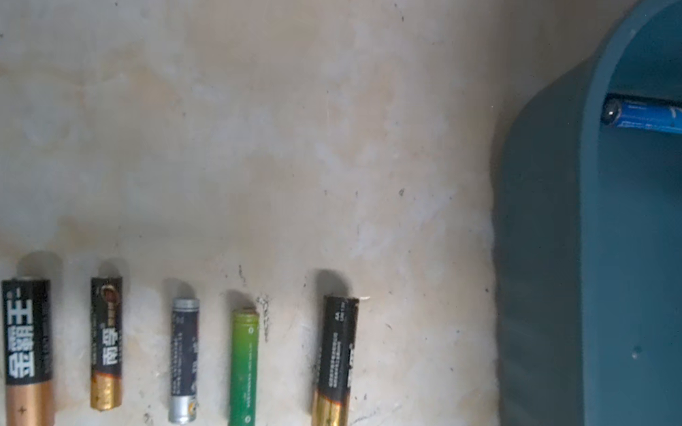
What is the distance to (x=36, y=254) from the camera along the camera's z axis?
0.521ft

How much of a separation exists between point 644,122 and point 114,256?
0.722 ft

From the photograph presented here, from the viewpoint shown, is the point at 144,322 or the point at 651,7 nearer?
the point at 651,7

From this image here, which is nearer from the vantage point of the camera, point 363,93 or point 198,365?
point 198,365

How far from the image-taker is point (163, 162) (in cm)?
17.0

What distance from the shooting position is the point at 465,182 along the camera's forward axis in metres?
0.193

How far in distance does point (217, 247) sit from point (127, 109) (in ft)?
0.181

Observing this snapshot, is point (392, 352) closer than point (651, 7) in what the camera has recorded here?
No

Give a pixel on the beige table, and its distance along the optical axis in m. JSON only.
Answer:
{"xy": [128, 77], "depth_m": 0.170}

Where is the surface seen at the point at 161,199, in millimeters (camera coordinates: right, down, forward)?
(-65, -4, 169)

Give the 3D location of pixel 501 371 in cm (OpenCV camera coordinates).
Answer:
(6.9, 6.4, 19.1)

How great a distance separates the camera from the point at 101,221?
164 mm

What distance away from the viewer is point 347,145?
0.604 feet

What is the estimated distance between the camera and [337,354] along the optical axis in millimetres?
164

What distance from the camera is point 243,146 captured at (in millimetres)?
176

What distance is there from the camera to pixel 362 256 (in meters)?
0.182

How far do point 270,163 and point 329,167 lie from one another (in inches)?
0.89

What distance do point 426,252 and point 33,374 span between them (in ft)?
0.479
